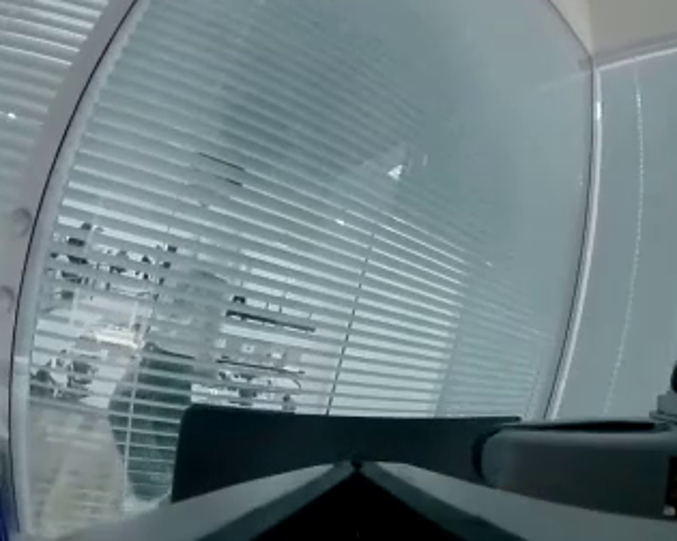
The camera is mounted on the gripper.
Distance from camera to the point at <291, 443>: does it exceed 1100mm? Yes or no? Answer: No
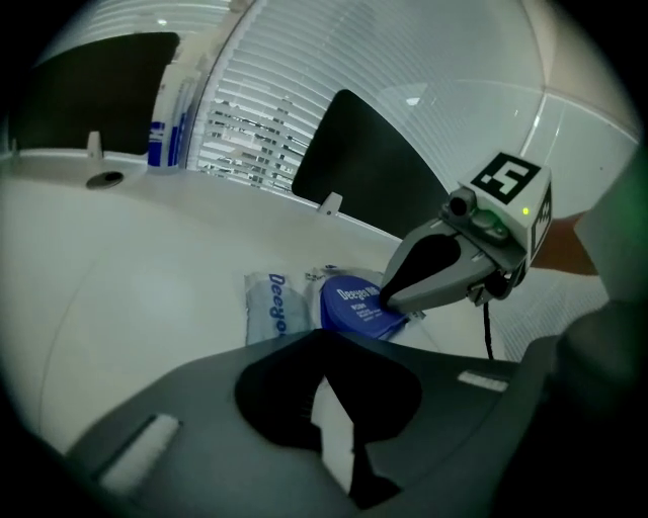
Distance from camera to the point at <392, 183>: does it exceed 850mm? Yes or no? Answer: No
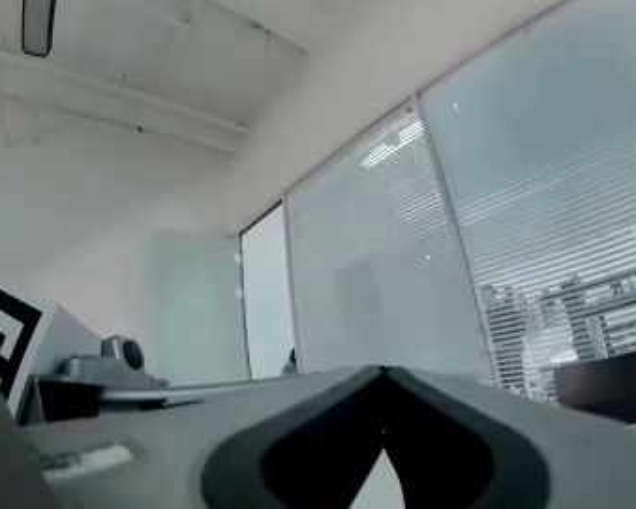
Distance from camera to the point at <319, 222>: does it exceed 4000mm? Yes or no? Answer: No
